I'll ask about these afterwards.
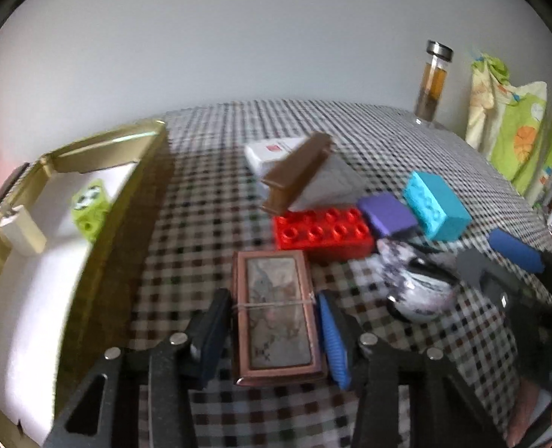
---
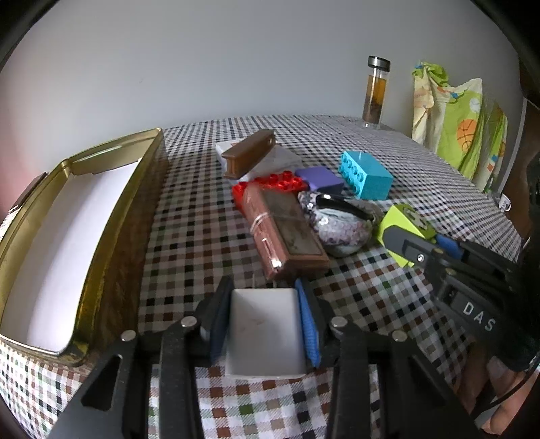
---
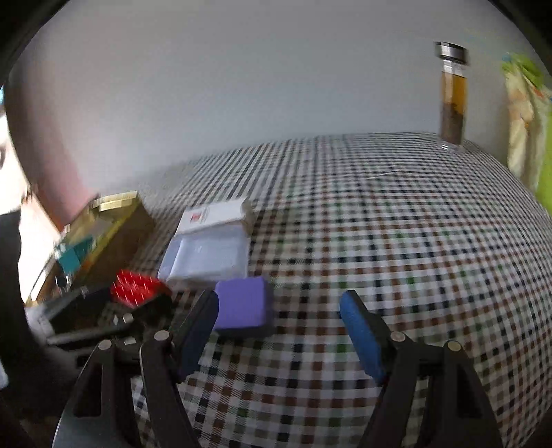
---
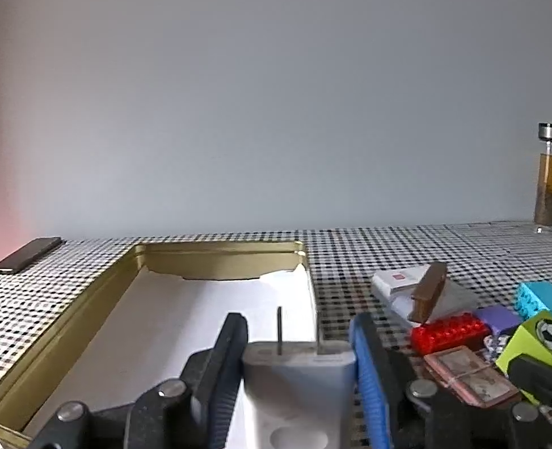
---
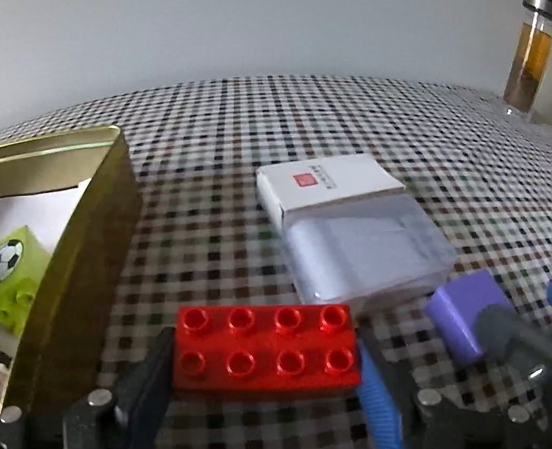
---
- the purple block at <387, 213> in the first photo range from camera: 16 cm
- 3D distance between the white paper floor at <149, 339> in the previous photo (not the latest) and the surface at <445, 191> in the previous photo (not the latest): 56 cm
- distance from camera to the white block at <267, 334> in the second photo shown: 9 cm
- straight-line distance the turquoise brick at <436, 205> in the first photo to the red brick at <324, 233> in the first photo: 11 cm
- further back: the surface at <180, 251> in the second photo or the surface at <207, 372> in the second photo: The surface at <180, 251> in the second photo
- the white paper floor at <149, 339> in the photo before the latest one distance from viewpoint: 27 cm
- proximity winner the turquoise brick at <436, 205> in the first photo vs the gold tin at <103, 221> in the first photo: The gold tin
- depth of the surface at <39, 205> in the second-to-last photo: 59 cm
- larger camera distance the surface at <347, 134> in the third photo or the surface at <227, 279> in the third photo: The surface at <347, 134> in the third photo
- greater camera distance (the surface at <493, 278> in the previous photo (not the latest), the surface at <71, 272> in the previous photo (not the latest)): The surface at <71, 272> in the previous photo (not the latest)
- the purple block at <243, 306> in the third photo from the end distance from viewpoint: 13 cm
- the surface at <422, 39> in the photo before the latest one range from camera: 52 cm
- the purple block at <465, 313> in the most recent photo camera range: 12 cm
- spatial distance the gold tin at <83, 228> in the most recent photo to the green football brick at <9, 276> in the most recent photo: 4 cm
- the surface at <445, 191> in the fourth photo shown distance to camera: 60 cm
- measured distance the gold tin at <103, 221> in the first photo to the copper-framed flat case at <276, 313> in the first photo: 10 cm
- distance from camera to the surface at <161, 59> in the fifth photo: 35 cm
